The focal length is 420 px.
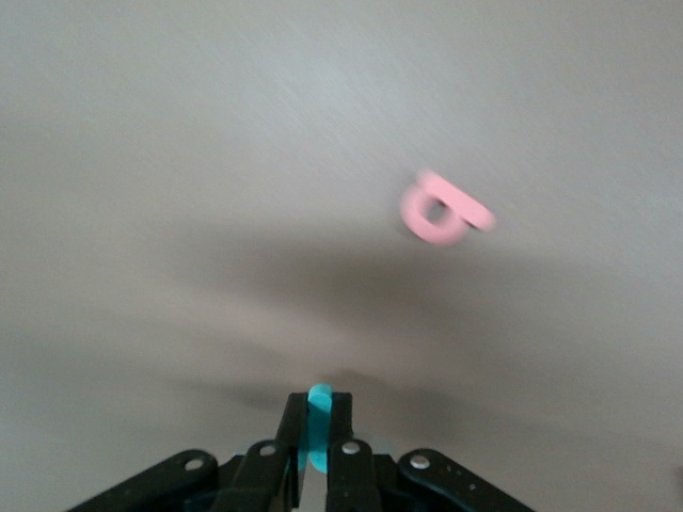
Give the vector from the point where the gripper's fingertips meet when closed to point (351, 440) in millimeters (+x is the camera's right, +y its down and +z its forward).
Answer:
(12, -9, -43)

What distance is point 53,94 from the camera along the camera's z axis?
0.18m

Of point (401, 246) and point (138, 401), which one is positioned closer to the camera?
point (401, 246)

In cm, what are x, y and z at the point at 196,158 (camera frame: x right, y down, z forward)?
(-6.3, -4.4, 17.7)

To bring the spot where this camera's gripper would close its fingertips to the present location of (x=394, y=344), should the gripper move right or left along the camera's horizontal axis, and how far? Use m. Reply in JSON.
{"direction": "right", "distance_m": 0.033}

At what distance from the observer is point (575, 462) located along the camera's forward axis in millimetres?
191

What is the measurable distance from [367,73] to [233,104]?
0.187ft

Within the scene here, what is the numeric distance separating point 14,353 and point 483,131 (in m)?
0.24

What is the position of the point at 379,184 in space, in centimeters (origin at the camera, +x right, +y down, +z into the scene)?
(1.5, -3.2, 17.4)

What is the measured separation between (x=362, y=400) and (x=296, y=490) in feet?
0.22

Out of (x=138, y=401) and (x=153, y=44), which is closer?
(x=153, y=44)

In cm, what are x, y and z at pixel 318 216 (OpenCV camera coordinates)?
(-1.1, -1.9, 17.8)

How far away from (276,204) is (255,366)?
2.98 inches

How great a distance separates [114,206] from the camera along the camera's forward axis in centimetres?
18.3

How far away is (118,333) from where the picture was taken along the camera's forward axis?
0.634 feet

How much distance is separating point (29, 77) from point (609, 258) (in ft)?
0.85

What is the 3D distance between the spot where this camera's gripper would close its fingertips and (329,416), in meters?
0.02

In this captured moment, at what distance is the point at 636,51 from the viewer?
0.16 meters

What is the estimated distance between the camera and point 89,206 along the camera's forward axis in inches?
7.22

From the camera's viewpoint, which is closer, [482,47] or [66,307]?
[482,47]

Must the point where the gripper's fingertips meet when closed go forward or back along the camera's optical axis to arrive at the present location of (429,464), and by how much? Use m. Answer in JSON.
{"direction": "back", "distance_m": 0.057}

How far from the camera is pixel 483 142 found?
0.17m

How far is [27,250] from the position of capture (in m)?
0.19

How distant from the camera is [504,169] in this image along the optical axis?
0.557 feet

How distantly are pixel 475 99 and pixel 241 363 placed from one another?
0.503 feet
